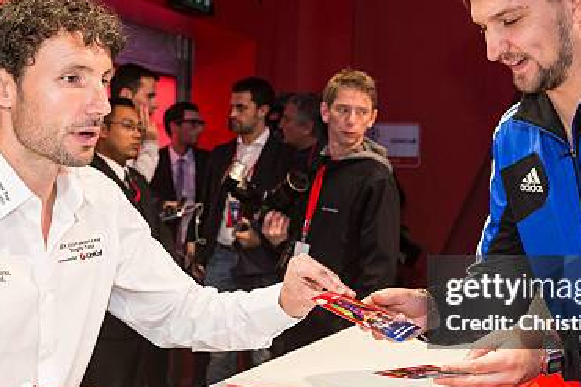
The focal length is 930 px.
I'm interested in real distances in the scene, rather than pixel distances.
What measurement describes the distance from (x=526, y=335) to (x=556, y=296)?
0.34ft

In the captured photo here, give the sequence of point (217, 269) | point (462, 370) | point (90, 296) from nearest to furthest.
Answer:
point (462, 370) → point (90, 296) → point (217, 269)

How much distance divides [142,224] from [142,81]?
2.75m

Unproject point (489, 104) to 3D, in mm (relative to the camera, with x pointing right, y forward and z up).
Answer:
(1735, 8036, 775)

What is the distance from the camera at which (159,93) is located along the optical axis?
24.7ft

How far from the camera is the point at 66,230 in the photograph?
2.17 m

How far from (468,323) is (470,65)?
20.5 feet

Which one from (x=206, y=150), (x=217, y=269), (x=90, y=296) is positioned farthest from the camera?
(x=206, y=150)

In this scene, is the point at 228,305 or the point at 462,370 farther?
the point at 228,305

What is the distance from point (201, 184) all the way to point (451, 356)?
397 centimetres

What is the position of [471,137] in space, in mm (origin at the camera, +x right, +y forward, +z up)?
(1599, 8121, 492)

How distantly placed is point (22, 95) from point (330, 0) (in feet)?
21.8

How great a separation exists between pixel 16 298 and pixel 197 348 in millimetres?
581

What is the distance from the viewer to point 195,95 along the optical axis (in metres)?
7.90

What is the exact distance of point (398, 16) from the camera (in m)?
8.38

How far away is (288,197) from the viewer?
4542 mm

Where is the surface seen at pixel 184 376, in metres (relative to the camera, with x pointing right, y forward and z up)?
(-0.74, 6.52, -1.28)

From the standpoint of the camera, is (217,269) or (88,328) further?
(217,269)

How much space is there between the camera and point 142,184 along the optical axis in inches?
167

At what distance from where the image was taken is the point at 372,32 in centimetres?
848

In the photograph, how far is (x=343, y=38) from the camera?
8.56 m

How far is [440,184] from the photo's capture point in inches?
323
